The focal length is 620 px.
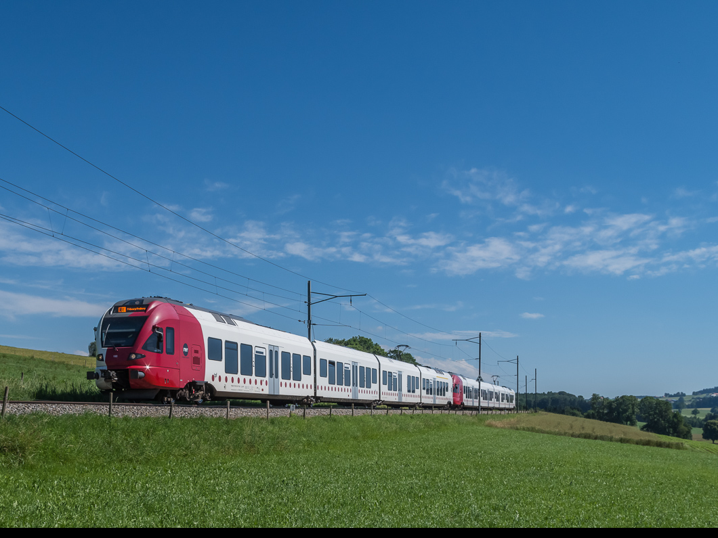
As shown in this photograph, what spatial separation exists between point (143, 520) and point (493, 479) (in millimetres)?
14249

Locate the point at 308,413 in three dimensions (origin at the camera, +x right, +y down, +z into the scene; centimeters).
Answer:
(-263, 756, 3224)

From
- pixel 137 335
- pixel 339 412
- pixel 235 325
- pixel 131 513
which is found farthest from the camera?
pixel 339 412

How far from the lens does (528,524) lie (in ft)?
47.5

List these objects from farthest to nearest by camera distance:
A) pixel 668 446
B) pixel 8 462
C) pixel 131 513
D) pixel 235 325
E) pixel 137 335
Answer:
pixel 668 446
pixel 235 325
pixel 137 335
pixel 8 462
pixel 131 513

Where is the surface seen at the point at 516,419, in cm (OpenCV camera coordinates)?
(1833, 1756, 7294)

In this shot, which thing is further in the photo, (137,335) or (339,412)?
(339,412)

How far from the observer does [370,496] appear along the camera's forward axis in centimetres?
1673

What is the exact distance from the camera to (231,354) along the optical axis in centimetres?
2730

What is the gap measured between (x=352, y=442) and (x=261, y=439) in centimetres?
719

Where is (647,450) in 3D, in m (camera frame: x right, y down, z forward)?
(24.80, 15.63, 54.13)

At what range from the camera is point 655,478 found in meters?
29.1

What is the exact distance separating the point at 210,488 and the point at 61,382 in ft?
67.0

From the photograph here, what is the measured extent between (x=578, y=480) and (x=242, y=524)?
55.1 ft

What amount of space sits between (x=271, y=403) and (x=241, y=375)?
9217mm

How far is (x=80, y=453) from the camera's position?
16933 mm

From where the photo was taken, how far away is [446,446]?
34027 millimetres

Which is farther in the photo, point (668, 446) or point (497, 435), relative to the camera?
point (668, 446)

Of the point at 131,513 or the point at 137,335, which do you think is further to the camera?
the point at 137,335

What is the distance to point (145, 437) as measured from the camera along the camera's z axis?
19.4m

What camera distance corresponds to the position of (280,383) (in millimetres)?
31828

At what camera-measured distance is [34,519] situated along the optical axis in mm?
11039

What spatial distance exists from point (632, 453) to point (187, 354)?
120ft
